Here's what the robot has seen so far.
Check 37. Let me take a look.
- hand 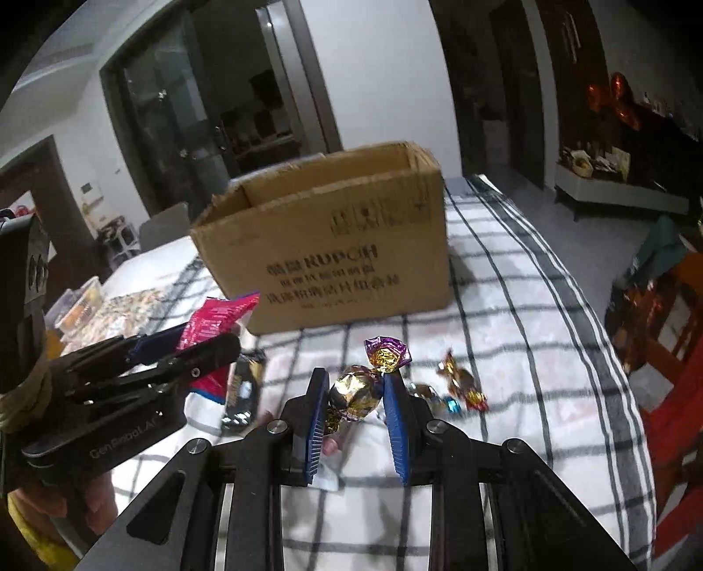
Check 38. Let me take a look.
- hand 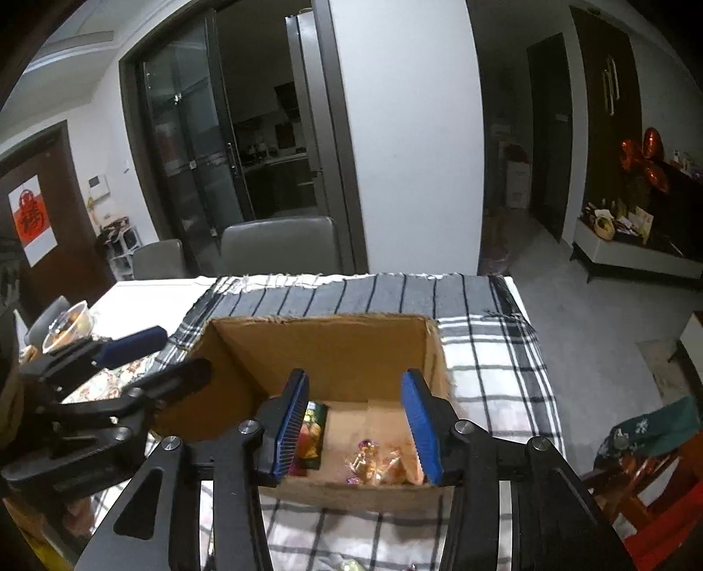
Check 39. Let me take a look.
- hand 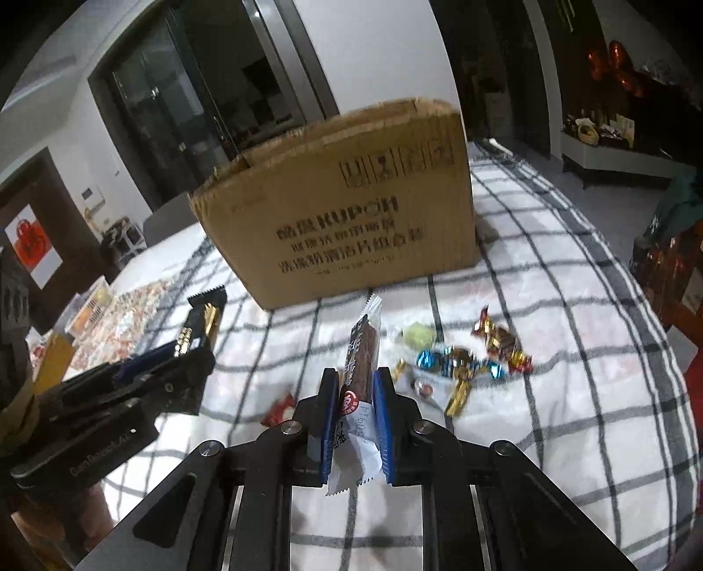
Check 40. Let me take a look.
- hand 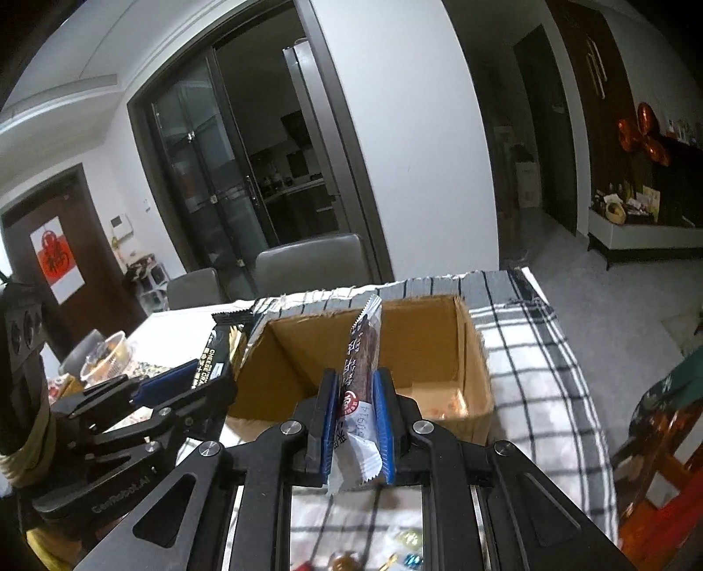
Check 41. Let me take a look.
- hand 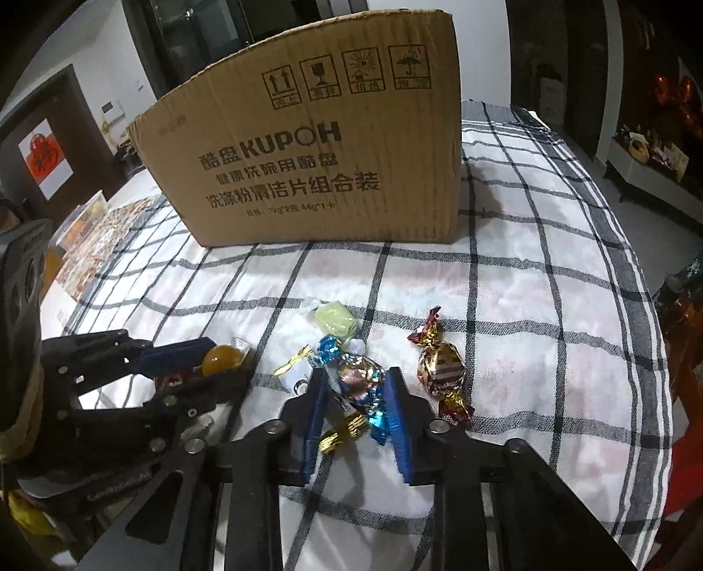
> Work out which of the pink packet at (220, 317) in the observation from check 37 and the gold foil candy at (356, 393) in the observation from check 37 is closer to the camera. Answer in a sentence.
Of the pink packet at (220, 317) in the observation from check 37 and the gold foil candy at (356, 393) in the observation from check 37, nearest the camera position is the gold foil candy.
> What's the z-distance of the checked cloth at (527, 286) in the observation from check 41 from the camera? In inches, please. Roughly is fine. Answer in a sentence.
Along the camera's viewing axis, the checked cloth at (527, 286) in the observation from check 41 is 6 in out.
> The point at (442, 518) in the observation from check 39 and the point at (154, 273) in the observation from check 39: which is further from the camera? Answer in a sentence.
When the point at (442, 518) in the observation from check 39 and the point at (154, 273) in the observation from check 39 are compared by camera distance, the farther is the point at (154, 273) in the observation from check 39.
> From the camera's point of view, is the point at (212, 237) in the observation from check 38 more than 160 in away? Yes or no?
no
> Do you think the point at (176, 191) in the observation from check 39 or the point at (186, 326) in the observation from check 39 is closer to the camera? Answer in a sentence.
Of the point at (186, 326) in the observation from check 39 and the point at (176, 191) in the observation from check 39, the one nearer the lens is the point at (186, 326) in the observation from check 39.
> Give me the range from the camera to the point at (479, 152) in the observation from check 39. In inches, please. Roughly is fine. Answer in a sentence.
The camera sees the point at (479, 152) in the observation from check 39 at a depth of 18 in.
